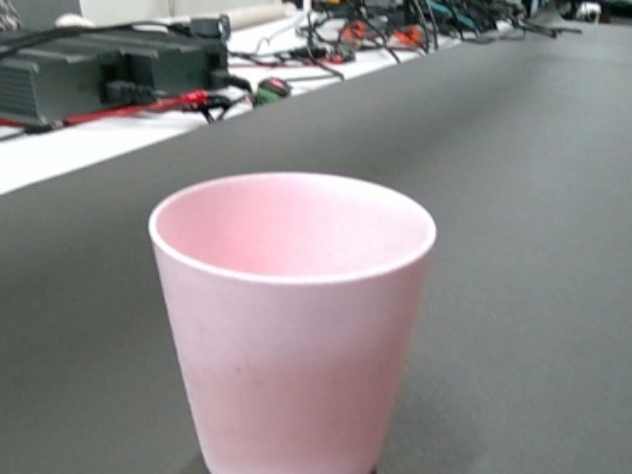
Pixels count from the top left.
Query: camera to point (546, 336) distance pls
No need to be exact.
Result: 280 mm.
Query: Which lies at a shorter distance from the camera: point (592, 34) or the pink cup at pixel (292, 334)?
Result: The pink cup at pixel (292, 334) sits closer.
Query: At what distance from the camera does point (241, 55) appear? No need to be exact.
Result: 1035 mm or so.
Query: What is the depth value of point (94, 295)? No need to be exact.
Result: About 305 mm.
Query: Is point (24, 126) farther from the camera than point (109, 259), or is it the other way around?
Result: I think point (24, 126).
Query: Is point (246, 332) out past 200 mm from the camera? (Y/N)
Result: N
